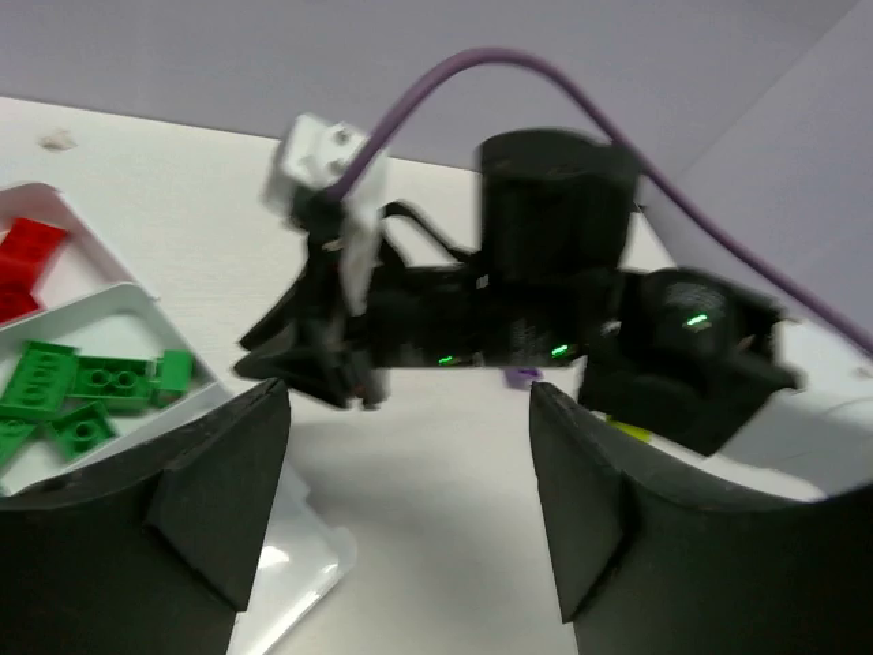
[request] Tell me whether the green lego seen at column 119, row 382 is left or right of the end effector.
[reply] left
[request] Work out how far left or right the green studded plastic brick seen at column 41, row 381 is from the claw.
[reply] left: 24.4 centimetres
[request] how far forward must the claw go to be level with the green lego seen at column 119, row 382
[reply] approximately 12.4 centimetres
